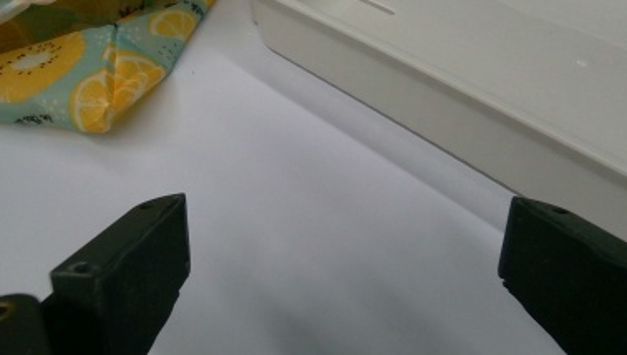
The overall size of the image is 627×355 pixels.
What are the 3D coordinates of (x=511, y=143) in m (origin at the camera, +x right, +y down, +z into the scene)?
(0.074, -0.013, 0.135)

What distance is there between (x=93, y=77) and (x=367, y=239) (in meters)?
0.132

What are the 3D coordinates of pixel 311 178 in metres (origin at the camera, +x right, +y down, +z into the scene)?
(-0.001, 0.000, 0.156)

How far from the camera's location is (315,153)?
16.3 cm

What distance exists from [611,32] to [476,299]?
18.8 cm

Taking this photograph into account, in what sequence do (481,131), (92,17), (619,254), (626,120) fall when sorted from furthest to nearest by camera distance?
1. (92,17)
2. (626,120)
3. (481,131)
4. (619,254)

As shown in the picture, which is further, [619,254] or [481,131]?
[481,131]

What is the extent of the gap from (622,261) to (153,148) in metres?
0.164

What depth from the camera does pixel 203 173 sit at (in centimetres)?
15.6

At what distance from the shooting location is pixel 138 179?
15.4 cm

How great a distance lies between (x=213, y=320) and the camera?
124 mm

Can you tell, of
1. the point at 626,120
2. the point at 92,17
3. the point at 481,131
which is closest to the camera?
the point at 481,131

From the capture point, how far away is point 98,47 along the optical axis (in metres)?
0.161

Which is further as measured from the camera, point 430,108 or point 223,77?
point 223,77

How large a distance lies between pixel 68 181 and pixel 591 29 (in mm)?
287

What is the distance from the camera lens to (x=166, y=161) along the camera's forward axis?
16.0 centimetres

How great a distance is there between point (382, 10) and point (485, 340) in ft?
0.601

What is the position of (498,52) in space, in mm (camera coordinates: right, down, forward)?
(102, -69, 200)

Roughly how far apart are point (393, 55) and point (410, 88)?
0.016 meters

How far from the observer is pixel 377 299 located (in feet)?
0.423

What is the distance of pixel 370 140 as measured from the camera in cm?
16.7

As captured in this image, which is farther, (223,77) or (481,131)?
(223,77)

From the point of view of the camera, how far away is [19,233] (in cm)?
14.1
